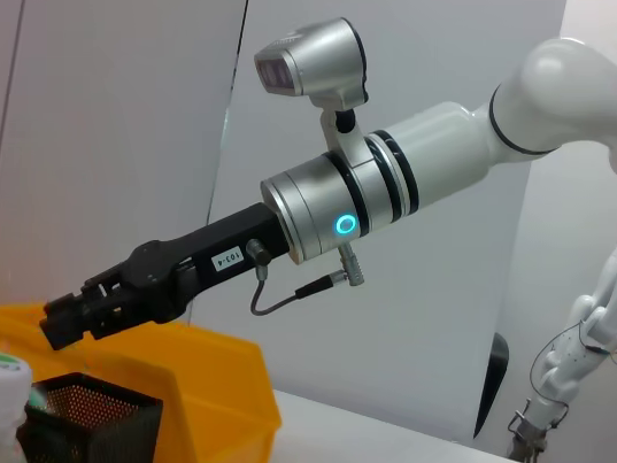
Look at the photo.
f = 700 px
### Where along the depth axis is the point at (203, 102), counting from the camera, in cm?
88

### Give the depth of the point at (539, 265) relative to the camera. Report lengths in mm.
2532

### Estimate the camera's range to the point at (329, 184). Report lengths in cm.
47

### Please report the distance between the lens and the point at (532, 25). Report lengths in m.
0.86

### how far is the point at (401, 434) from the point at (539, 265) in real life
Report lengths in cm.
186

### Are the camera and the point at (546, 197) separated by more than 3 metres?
No

